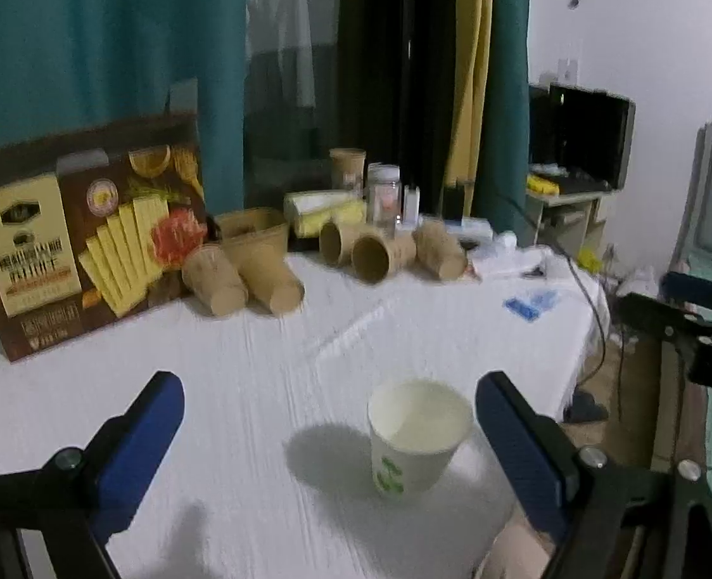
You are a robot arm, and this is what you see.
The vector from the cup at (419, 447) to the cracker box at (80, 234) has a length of 43.5 cm.
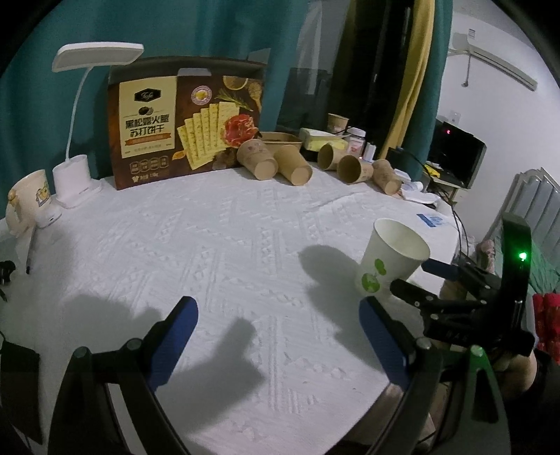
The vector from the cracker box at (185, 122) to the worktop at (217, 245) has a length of 27.3 cm.
